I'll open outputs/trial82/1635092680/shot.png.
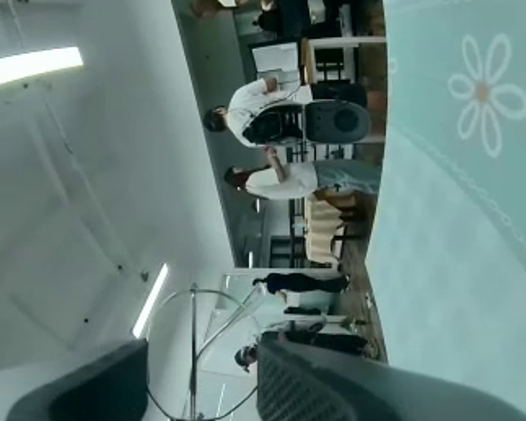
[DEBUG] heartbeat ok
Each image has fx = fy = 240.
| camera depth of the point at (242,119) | 1.7 m |
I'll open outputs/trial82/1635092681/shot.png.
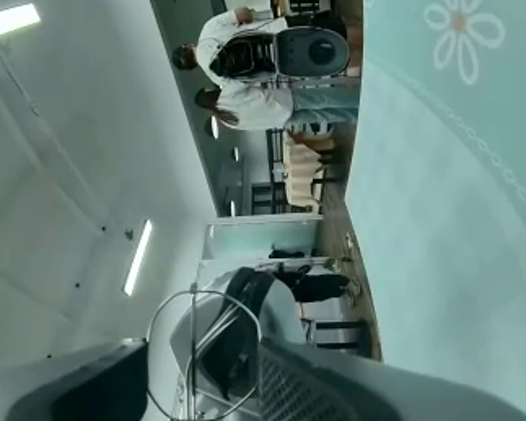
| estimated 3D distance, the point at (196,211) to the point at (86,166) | 2.4 m |
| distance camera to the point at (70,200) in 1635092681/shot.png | 2.6 m |
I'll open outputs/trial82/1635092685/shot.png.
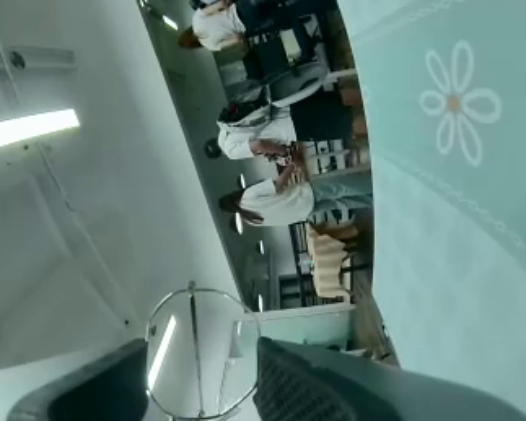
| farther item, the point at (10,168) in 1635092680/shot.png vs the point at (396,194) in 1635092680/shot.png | the point at (10,168) in 1635092680/shot.png |
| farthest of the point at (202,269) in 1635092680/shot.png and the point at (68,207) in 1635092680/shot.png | the point at (202,269) in 1635092680/shot.png |
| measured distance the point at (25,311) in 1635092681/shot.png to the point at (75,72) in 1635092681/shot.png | 3.3 m |
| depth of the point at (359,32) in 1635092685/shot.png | 0.5 m |
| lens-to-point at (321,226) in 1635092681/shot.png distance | 4.5 m |
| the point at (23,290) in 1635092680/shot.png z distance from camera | 1.7 m |
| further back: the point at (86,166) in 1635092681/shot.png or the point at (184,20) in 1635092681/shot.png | the point at (184,20) in 1635092681/shot.png |
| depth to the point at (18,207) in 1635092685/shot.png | 1.8 m |
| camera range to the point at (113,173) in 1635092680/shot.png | 3.3 m |
